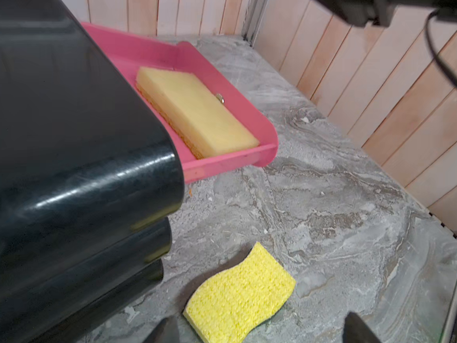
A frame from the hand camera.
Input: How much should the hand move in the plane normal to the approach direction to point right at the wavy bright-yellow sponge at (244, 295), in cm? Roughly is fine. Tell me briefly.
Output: Shift 2 centimeters to the left and 14 centimeters down.
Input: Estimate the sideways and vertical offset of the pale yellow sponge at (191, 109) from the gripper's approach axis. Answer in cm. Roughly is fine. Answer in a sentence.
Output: The gripper should go 6 centimeters to the left and 3 centimeters up.
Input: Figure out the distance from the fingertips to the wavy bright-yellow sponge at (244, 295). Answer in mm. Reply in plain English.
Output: Straight-line range from the fingertips to the wavy bright-yellow sponge at (244, 295): 188 millimeters.
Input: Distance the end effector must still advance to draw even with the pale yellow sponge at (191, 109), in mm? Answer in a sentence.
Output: The gripper's remaining advance to be level with the pale yellow sponge at (191, 109) is 164 millimeters.
